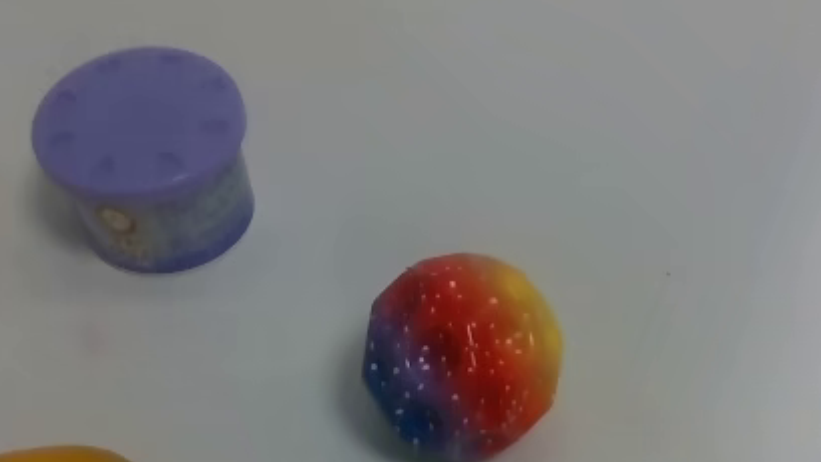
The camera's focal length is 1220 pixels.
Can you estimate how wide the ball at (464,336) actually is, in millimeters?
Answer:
Roughly 64 mm
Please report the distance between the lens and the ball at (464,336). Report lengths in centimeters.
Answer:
Roughly 38.1 cm
